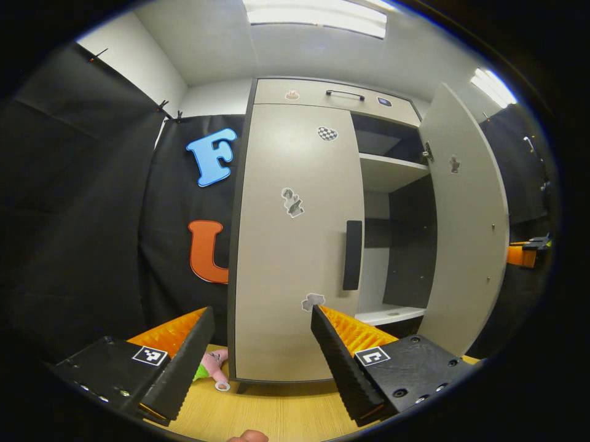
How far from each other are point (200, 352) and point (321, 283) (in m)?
0.276

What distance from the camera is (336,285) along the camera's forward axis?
1.123 feet

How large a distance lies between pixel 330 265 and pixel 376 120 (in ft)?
1.437

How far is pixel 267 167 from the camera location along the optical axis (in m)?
0.358

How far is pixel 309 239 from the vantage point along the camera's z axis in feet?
1.146

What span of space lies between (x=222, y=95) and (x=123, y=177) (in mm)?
1329

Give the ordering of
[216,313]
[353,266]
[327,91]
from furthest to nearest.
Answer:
[216,313], [327,91], [353,266]

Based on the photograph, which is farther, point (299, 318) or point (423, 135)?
point (423, 135)

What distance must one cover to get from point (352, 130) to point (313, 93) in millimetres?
165

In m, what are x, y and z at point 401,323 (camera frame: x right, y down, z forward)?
(0.323, 0.329, 0.438)

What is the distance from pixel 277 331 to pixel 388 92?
794mm

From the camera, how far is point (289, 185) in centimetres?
35.8

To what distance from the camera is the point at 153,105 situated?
59.5 cm

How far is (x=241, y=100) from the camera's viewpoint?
128.6 cm

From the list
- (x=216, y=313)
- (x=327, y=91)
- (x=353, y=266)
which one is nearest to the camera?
(x=353, y=266)

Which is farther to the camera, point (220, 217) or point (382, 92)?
point (220, 217)

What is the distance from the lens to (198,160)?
2.497ft

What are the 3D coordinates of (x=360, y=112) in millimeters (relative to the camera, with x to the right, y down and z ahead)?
(178, -314, 414)

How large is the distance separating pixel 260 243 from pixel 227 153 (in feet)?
2.084

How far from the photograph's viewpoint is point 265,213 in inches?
13.59

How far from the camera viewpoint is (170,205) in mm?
695

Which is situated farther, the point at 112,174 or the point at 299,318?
the point at 112,174

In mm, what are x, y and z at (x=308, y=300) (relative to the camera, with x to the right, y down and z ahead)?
(28, 165, 334)
